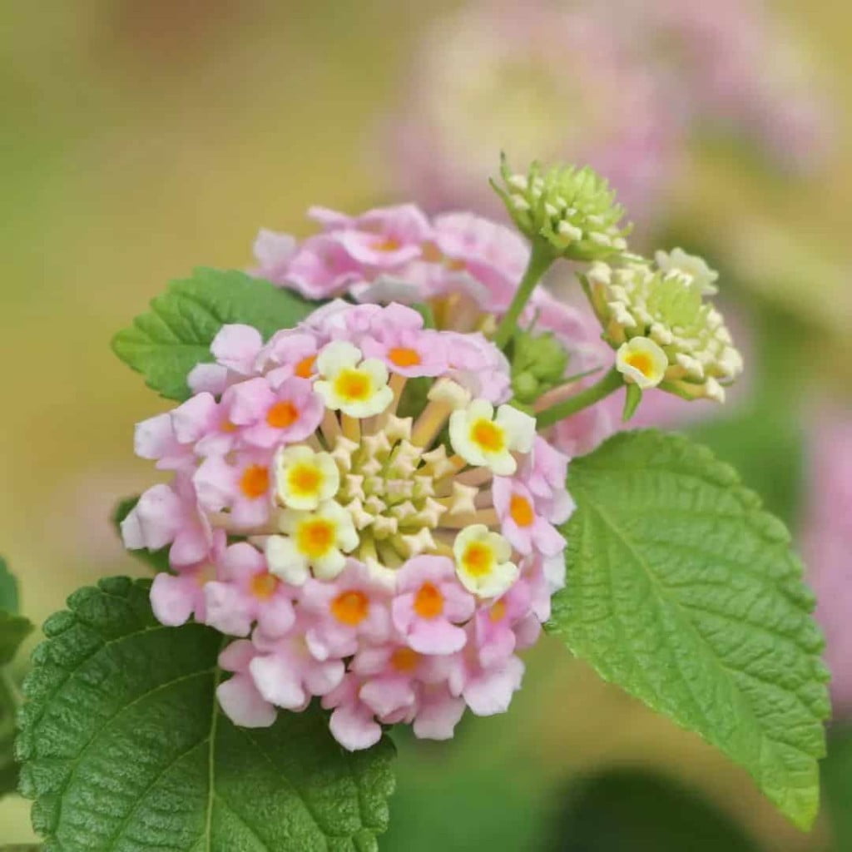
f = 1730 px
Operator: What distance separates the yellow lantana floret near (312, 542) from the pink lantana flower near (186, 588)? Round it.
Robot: 1 cm.
